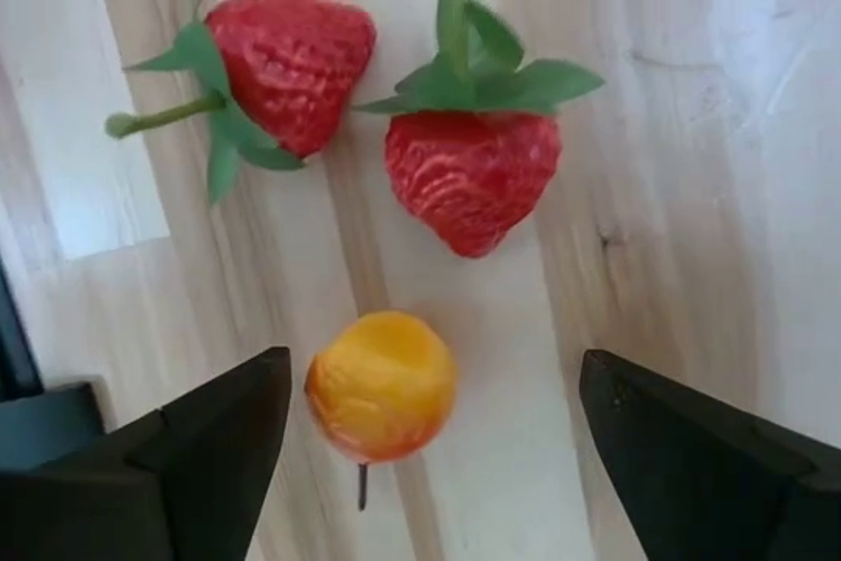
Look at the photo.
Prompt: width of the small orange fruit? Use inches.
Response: 1.2 inches

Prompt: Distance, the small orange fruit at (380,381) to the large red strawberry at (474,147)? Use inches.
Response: 1.8 inches

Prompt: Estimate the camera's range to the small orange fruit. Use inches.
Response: 3.8 inches

